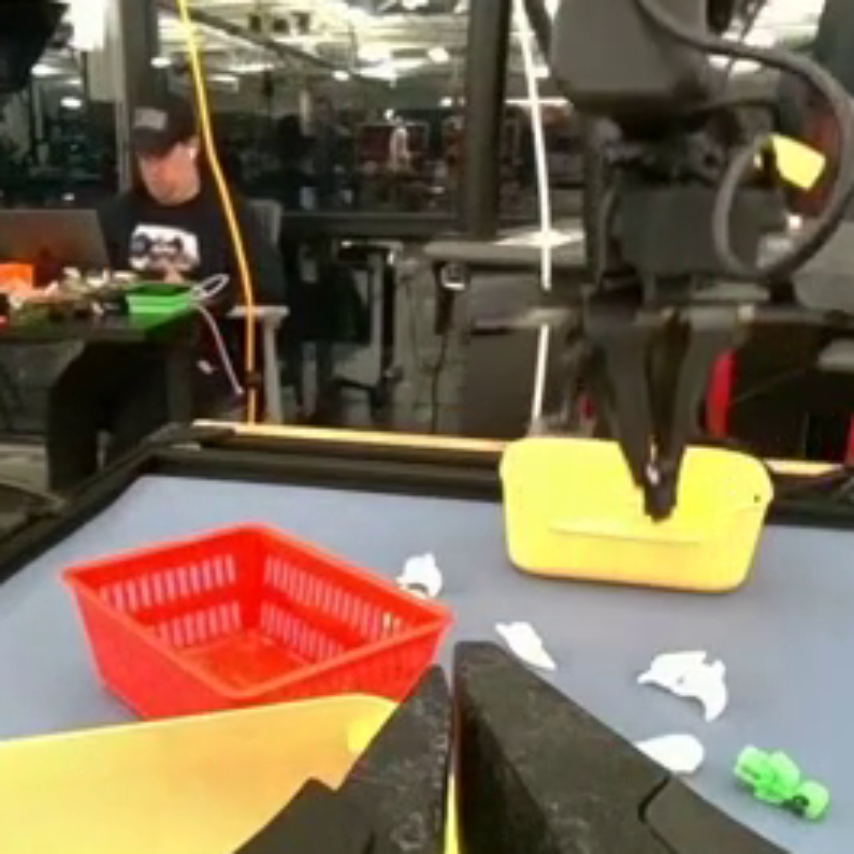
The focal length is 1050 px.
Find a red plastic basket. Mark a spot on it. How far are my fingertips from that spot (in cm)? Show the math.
Where the fingertips would meet: at (421, 696), depth ≈ 11.0 cm
Red plastic basket: at (233, 620), depth ≈ 54.0 cm
Forward = object depth − fingertip depth = 54.0 − 11.0 = 43.0 cm
Right of the fingertips ≈ -5.7 cm
Down from the fingertips ≈ 3.6 cm
Distance = √(forward² + right² + down²) = √(43.0² + (-5.7)² + 3.6²) = 43.5 cm
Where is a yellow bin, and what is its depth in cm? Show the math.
Position in the image: (584, 536)
Edge pixels: (504, 501), (760, 524)
Size in pixels = √((760 − 504)² + (524 − 501)²) = 257 px
Actual size ≈ 14.4 cm
Distance from the camera = focal length × actual size / size in pixels = 1050 × 14.4 / 257 = 58.8 cm
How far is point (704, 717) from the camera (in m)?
0.47
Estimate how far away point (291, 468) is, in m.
0.80
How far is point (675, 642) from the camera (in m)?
0.54
